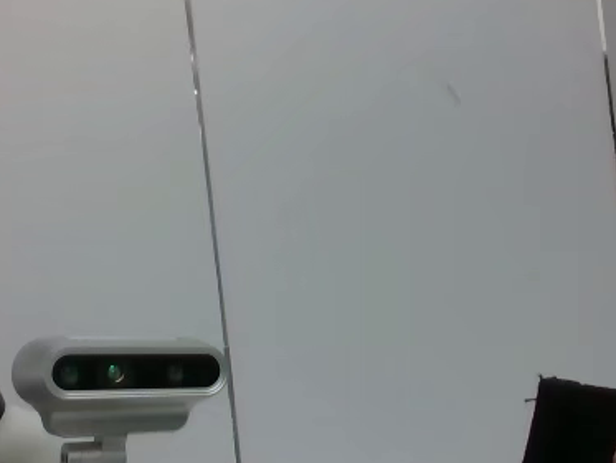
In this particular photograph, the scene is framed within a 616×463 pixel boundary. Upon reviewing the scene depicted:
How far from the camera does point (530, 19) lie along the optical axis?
3.265 ft

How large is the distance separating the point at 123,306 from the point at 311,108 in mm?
251

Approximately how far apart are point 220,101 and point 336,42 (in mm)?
125

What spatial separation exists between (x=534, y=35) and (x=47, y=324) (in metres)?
0.54

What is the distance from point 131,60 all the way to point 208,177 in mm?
123

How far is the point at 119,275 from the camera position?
0.88 meters

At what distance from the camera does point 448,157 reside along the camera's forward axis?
0.96 m

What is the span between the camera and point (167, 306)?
0.89 meters

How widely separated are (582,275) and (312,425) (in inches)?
12.14

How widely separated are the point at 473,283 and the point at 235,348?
0.784 ft

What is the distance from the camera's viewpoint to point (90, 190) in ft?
2.90

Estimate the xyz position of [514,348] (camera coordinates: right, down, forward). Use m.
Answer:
(0.201, 0.113, 0.963)

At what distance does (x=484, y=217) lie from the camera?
968 millimetres

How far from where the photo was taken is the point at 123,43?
90.2 centimetres

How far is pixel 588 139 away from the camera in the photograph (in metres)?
1.00

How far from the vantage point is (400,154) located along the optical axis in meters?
0.95

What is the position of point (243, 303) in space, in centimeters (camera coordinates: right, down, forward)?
(-5.9, 6.5, 90.7)

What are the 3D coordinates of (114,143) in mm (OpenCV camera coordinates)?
(-170, -78, 893)
